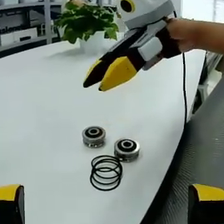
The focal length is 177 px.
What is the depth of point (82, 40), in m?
0.924
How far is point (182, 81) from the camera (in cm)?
58.4
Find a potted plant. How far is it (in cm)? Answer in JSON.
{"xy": [86, 21], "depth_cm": 83.8}
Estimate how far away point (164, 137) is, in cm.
32.4
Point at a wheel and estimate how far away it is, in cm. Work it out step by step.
Position in the image: (95, 137)
Edge pixels: (82, 137), (105, 137)
Span in the image = 105 - 82 = 23 px
Physical span ≈ 3.8 cm
Distance = focal length · physical span / span in the image = 177 · 3.8 / 23 = 29.2 cm
